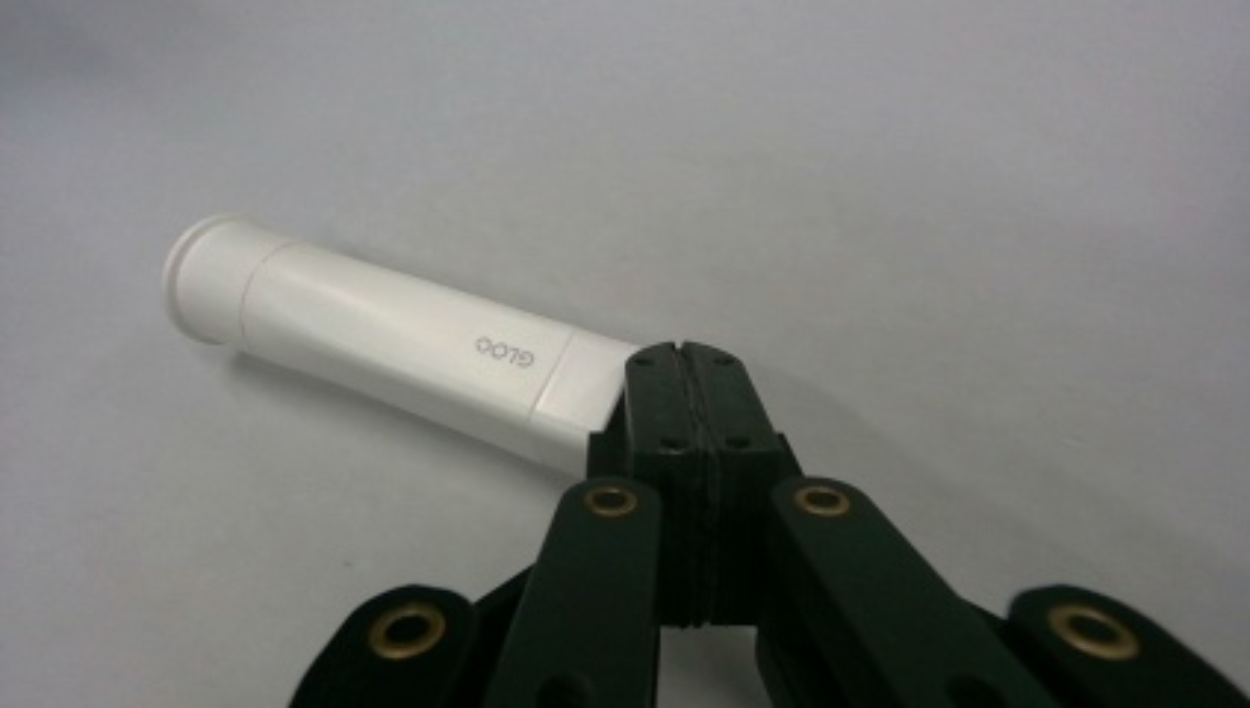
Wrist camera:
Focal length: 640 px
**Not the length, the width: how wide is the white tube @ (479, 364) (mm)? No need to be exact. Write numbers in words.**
Nineteen millimetres.

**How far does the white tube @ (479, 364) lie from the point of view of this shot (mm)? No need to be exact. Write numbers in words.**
Ninety-three millimetres.

